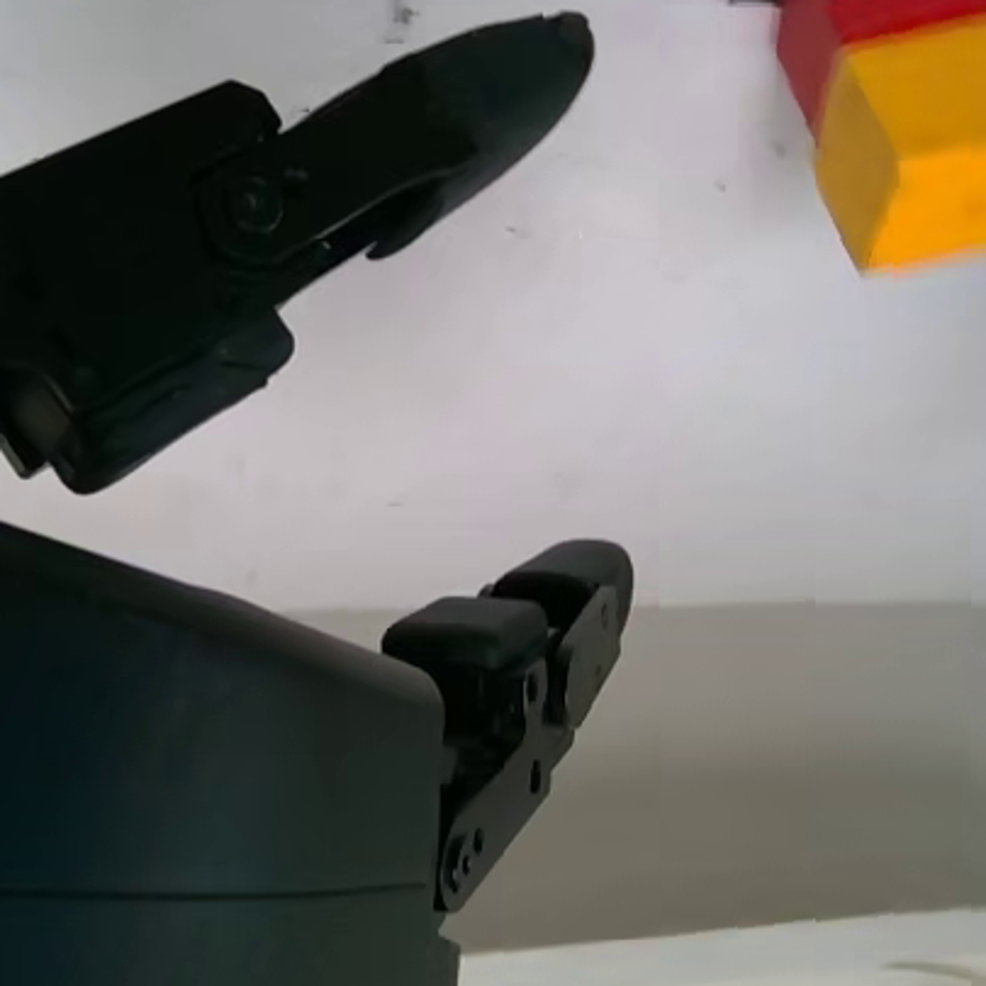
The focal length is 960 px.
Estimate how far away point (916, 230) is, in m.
0.26
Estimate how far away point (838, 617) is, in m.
0.96
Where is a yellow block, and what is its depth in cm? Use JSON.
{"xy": [962, 130], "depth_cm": 23.8}
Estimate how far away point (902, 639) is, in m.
1.15
